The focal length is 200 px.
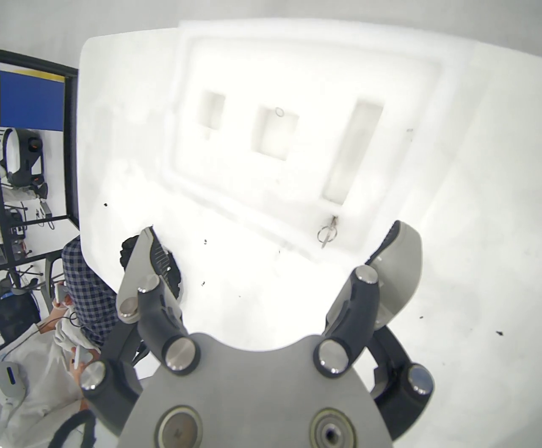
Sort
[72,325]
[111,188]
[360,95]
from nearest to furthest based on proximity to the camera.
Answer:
[360,95]
[111,188]
[72,325]

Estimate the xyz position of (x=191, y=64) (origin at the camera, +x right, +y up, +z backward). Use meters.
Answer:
(-0.091, 0.189, -0.244)

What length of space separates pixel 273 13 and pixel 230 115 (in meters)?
0.12

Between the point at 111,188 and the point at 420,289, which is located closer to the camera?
the point at 420,289

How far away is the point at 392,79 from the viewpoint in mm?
160

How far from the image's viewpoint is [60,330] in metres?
0.69

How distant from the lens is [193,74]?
24.7 cm

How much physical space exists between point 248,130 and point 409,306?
0.27 meters

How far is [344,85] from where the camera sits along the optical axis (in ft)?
0.59

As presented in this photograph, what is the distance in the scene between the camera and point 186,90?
257mm

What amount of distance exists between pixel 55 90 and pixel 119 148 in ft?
5.91

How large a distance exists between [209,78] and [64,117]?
48.07 inches

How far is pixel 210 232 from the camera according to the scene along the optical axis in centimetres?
33.2

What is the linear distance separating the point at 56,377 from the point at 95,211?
631mm

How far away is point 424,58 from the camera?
5.72 inches

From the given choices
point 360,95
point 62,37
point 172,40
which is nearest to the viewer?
point 360,95

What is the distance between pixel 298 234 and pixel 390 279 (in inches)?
7.04

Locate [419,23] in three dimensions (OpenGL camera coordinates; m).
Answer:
(0.134, 0.167, -0.154)

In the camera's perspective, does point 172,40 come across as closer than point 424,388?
No

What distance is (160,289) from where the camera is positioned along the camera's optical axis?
0.08m

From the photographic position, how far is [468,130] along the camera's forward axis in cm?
16.6

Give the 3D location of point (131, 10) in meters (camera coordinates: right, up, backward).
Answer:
(-0.803, 1.243, -1.099)
